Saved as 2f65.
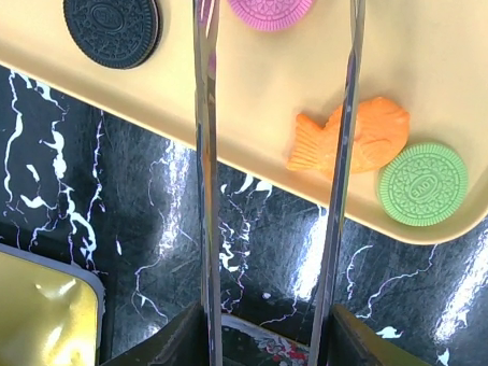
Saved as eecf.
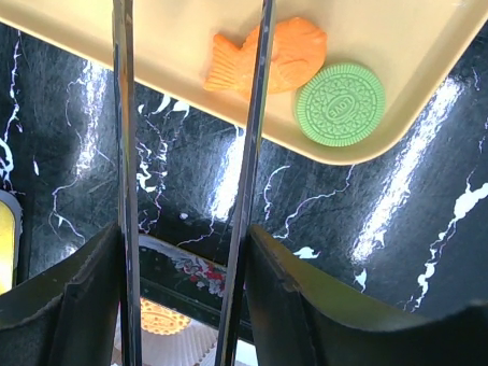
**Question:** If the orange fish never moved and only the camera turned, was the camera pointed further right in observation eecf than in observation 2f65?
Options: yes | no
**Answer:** yes

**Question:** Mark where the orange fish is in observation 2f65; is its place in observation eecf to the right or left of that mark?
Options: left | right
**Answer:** left

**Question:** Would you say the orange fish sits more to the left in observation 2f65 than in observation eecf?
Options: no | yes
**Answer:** no

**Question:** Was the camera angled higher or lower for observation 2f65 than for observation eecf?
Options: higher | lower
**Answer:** higher

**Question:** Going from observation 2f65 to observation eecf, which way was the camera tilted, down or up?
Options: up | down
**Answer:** down

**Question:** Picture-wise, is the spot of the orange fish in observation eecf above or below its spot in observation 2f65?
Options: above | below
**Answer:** above

